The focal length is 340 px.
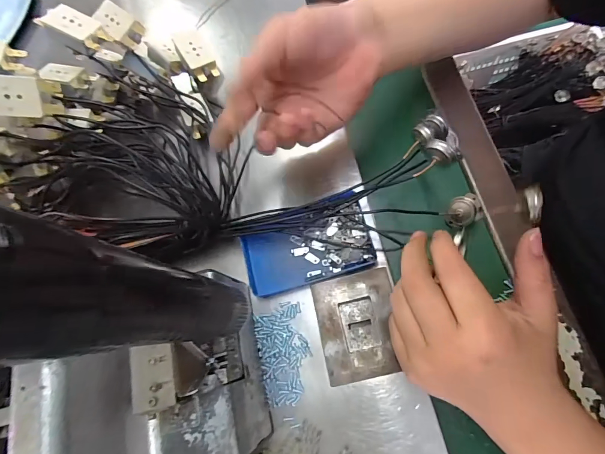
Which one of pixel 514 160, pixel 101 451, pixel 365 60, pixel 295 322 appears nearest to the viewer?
pixel 101 451

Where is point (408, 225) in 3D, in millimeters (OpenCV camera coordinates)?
(105, -2, 326)

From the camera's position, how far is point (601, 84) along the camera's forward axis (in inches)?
30.37

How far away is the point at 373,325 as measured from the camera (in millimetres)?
265

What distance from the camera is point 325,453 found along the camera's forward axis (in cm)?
25.8

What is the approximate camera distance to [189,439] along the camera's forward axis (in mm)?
211

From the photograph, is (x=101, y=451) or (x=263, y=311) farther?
(x=263, y=311)

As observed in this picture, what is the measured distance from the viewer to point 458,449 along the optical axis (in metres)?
0.258

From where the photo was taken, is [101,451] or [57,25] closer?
[101,451]

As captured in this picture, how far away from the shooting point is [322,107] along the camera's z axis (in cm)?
26.7

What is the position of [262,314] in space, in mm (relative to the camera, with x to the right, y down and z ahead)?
(-34, 78, 304)

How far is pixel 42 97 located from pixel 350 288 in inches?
10.51

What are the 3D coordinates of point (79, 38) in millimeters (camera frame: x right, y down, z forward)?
(-190, -161, 305)

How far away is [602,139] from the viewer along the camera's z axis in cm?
29.3

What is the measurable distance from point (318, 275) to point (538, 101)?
88.7 cm

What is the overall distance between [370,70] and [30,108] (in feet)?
0.811

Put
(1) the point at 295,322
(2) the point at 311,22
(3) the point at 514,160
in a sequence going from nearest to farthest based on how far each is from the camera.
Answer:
(2) the point at 311,22
(1) the point at 295,322
(3) the point at 514,160

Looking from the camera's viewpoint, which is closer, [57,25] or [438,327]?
[438,327]

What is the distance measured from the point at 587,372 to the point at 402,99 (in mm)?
314

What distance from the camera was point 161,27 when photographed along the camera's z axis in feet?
1.660

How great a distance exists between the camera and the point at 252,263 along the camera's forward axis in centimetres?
31.3

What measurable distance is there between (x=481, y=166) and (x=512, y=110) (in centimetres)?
65.2
